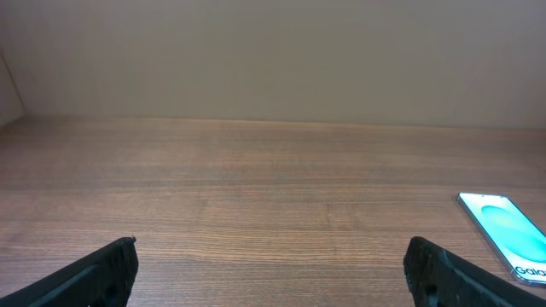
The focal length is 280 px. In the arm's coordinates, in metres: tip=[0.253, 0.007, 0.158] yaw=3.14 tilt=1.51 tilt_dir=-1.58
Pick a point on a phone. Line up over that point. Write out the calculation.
Phone: pixel (516, 239)
Spot straight below the gripper: below the picture
Offset right in the picture ≈ 0.300 m
Offset up in the picture ≈ 0.169 m
Picture right, in the arm's axes = (cos(yaw), sin(yaw)) = (cos(3.14), sin(3.14)) = (-1.000, 0.002)
Picture up, in the arm's axes = (-sin(yaw), cos(yaw)) = (-0.002, -1.000)
Move = offset right × picture right + offset up × picture up = 0.300 × (-1.000, 0.002) + 0.169 × (-0.002, -1.000) = (-0.300, -0.168) m
New position = tip + move = (0.253, 0.007) + (-0.300, -0.168) = (-0.047, -0.161) m
Distance to move = √((-0.300)² + (-0.168)²) = 0.344 m
Lined up before the move (within 0.02 m)? 0.344 ≥ 0.02, so no
